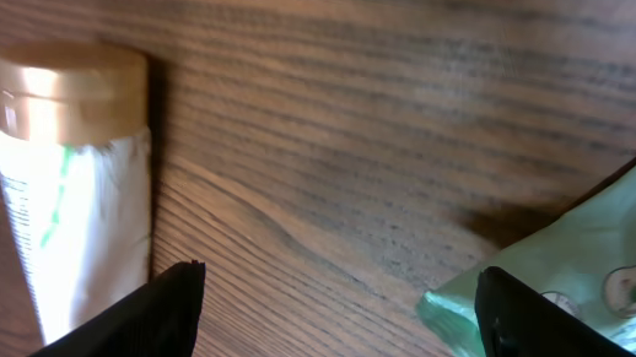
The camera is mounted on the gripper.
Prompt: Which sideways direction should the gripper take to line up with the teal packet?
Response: right

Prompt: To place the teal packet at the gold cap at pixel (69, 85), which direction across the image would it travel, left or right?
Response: left

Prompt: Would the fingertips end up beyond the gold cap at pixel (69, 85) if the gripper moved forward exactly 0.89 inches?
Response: no

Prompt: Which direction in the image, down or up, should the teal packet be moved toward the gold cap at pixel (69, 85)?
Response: up

